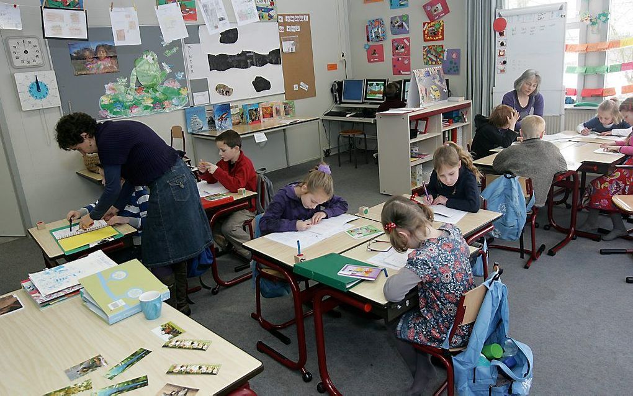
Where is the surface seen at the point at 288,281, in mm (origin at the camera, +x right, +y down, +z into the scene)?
(-134, 404, 2295)

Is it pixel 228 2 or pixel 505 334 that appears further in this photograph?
pixel 228 2

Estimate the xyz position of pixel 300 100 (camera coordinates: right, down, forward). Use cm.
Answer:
(-24, -145, 705)

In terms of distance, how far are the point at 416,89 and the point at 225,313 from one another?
3533mm

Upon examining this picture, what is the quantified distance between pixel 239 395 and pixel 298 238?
47.2 inches

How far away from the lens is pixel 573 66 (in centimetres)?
543

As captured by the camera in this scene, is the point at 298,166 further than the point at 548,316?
Yes

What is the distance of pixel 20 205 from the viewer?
4.95 m

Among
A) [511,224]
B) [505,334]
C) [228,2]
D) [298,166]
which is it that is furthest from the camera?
[298,166]

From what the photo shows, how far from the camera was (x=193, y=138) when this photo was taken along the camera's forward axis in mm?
5941

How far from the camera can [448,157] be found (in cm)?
283

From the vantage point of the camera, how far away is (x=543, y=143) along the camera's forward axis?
3.58 meters

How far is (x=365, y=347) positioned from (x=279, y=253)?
0.80m

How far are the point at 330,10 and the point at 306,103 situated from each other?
4.87ft

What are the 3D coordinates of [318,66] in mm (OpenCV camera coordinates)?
(24, -1999, 7219)

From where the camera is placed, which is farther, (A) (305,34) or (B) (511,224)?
(A) (305,34)

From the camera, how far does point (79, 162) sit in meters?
5.14

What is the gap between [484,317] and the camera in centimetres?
184

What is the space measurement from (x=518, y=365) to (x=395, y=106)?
4426 mm

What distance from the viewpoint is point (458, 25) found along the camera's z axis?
6133mm

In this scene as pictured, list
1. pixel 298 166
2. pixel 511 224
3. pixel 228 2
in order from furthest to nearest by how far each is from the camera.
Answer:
pixel 298 166 > pixel 228 2 > pixel 511 224

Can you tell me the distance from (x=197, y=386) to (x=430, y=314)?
103 cm

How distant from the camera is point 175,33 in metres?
5.44
